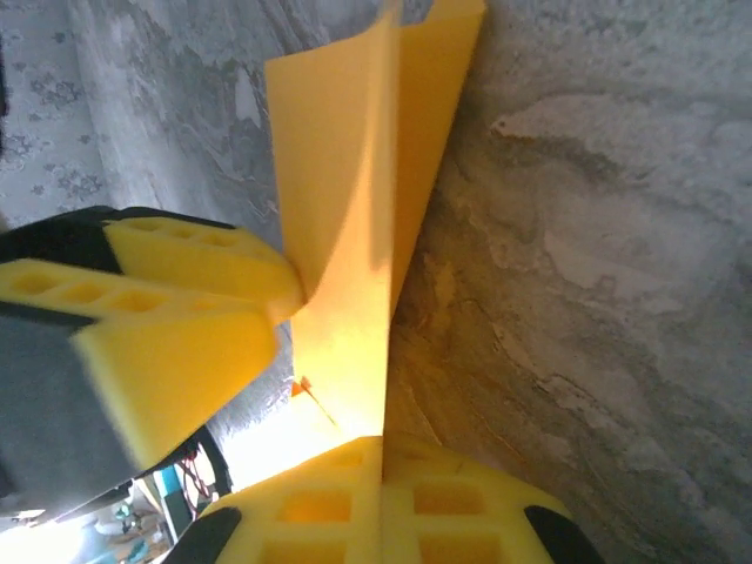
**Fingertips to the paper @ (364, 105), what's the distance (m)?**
about 0.07 meters

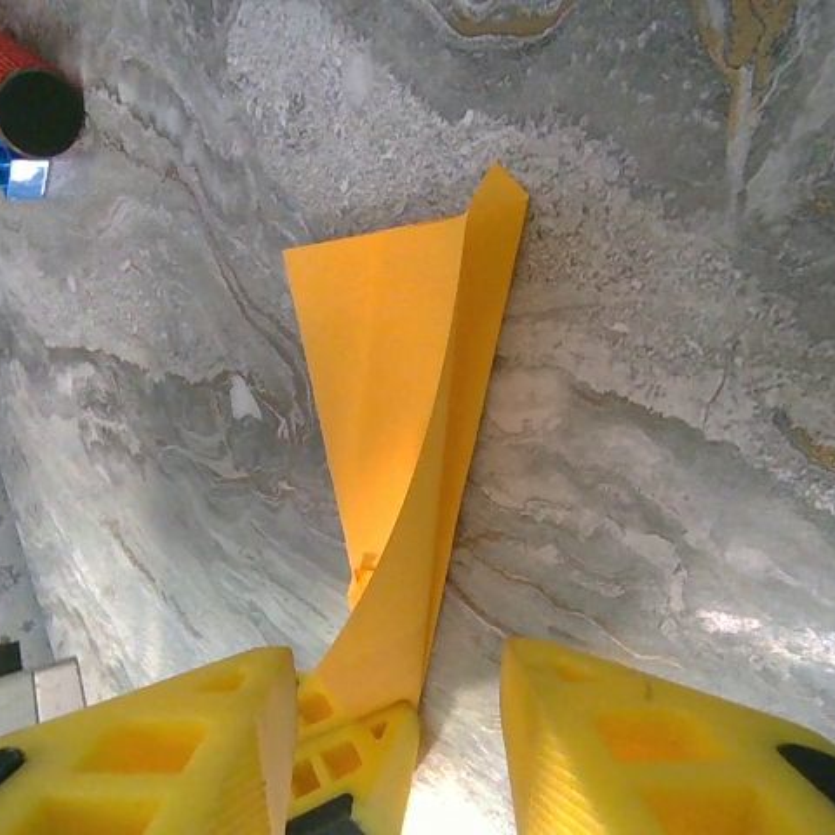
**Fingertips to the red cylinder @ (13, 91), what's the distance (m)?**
about 0.30 meters

